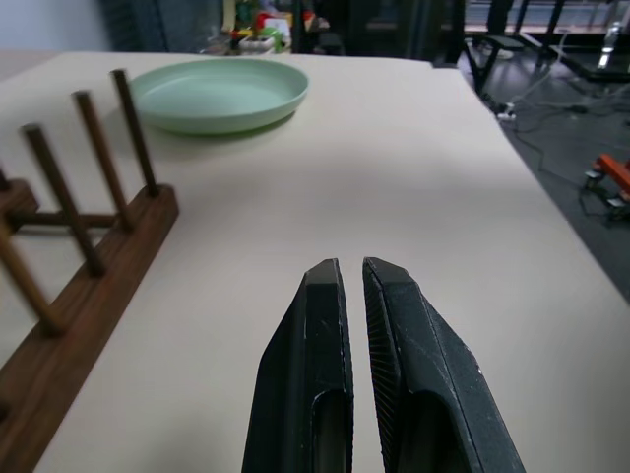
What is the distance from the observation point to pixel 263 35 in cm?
122.0

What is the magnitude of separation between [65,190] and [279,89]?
33.9cm

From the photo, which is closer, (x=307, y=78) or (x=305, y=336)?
(x=305, y=336)

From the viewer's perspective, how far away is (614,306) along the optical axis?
20.8 cm

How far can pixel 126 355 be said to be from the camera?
182mm

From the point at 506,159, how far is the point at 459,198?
9.1 centimetres

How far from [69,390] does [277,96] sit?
37.3 centimetres

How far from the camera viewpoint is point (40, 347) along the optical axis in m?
0.163

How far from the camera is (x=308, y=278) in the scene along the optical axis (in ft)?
0.277

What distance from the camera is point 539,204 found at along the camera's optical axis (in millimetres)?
286

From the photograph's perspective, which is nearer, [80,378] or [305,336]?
[305,336]

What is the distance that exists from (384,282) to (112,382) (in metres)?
0.147

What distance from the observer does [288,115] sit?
1.339ft

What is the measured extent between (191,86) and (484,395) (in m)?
0.489

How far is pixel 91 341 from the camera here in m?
0.175

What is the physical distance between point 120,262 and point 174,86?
0.327 meters

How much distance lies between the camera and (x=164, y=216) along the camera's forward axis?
250 millimetres

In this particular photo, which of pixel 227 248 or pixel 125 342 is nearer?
pixel 125 342

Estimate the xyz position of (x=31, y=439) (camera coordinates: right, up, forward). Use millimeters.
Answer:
(-105, -74, 141)

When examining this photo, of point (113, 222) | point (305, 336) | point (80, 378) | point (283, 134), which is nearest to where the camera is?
point (305, 336)

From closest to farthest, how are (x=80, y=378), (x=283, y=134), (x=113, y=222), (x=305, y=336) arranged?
(x=305, y=336)
(x=80, y=378)
(x=113, y=222)
(x=283, y=134)

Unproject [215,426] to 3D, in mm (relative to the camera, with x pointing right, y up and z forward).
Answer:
(-40, -75, 153)

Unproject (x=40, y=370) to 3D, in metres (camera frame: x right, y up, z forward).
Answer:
(-0.111, -0.053, 0.154)
